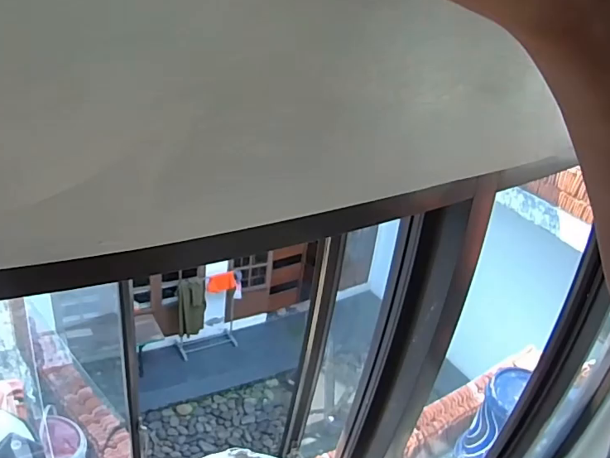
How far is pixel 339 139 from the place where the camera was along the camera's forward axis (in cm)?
32.2

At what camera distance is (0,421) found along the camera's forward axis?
7.048 feet

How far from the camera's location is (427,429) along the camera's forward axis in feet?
9.950

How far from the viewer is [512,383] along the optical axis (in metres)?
2.059

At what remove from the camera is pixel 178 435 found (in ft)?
22.401

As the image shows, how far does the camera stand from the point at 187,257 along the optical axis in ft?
1.189

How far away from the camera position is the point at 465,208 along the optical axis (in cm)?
52.7
